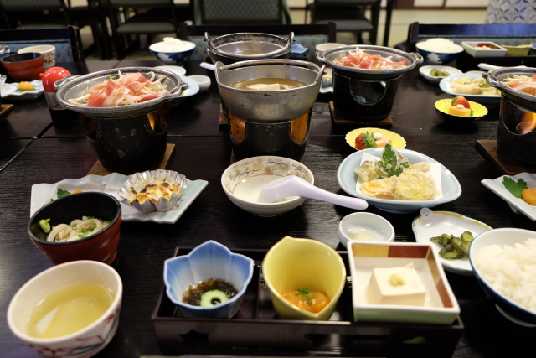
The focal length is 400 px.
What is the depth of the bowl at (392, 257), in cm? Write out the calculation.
Edge pixels: (352, 301), (457, 301)
True span ~ 10.8 cm
Span in pixels = 457 - 352 = 105 px
Distance from the camera = focal length * true span / span in pixels = 400 * 10.8 / 105 = 41.1 cm
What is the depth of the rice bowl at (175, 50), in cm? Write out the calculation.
Edge pixels: (149, 45), (190, 55)
True span ~ 12.4 cm
Span in pixels = sqrt((190 - 149)**2 + (55 - 45)**2) = 42 px
Distance from the camera = focal length * true span / span in pixels = 400 * 12.4 / 42 = 118.1 cm
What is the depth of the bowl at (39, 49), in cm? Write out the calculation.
Edge pixels: (17, 53), (55, 52)
True span ~ 11.7 cm
Span in pixels = sqrt((55 - 17)**2 + (53 - 52)**2) = 38 px
Distance from the camera = focal length * true span / span in pixels = 400 * 11.7 / 38 = 123.2 cm
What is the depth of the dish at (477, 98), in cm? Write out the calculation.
Edge pixels: (440, 80), (500, 100)
True span ~ 15.2 cm
Span in pixels = sqrt((500 - 440)**2 + (100 - 80)**2) = 63 px
Distance from the camera = focal length * true span / span in pixels = 400 * 15.2 / 63 = 96.5 cm
